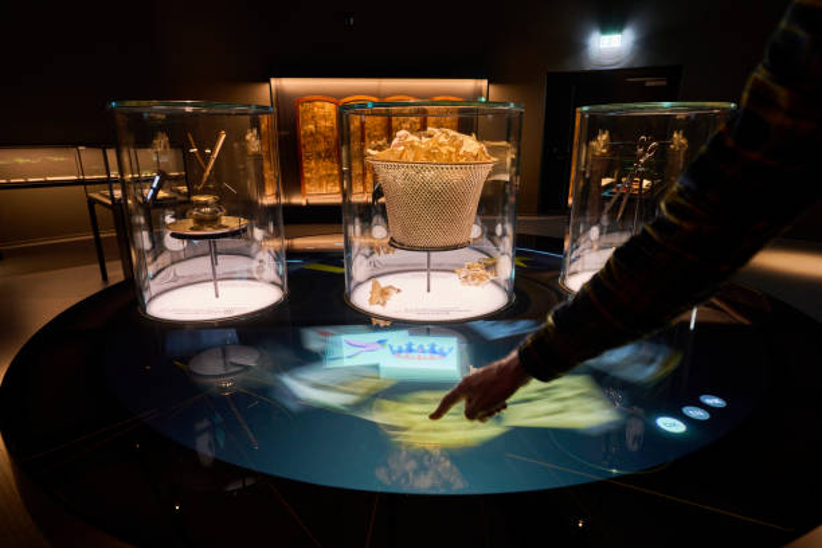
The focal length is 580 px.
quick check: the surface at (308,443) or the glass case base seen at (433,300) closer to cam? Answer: the surface at (308,443)
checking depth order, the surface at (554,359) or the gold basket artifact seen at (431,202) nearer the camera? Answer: the surface at (554,359)
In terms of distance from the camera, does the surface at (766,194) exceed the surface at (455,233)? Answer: no
